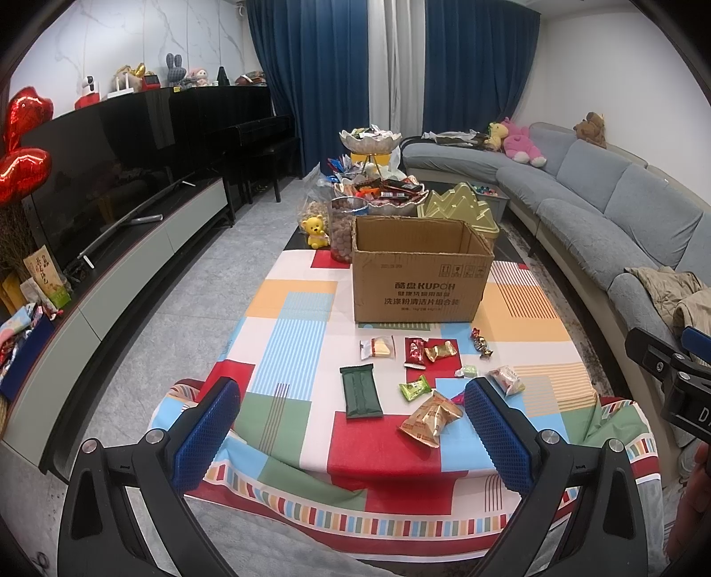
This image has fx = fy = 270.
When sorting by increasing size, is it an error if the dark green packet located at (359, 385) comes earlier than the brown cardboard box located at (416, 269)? No.
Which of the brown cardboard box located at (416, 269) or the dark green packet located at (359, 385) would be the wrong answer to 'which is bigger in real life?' The dark green packet.
